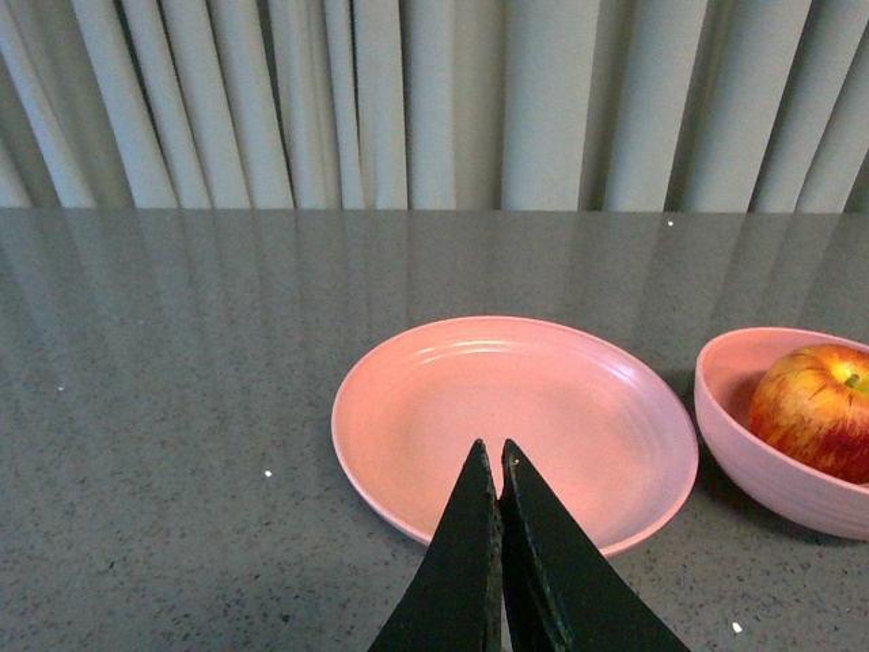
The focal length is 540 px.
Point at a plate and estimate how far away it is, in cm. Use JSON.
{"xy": [542, 401], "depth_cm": 34.0}
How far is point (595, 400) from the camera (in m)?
0.336
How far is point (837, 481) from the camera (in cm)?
21.5
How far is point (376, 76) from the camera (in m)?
0.570
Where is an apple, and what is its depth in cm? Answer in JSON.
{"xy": [815, 408], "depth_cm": 25.7}
